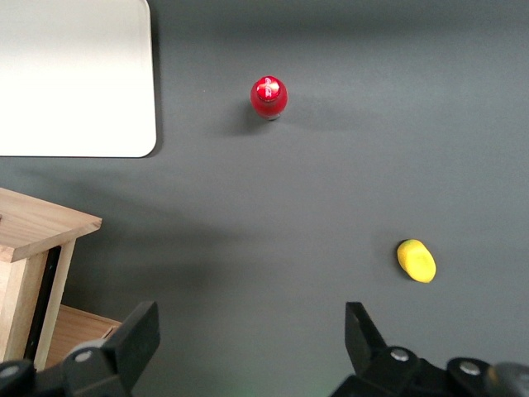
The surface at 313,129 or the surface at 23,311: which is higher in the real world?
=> the surface at 23,311
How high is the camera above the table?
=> about 57.4 cm
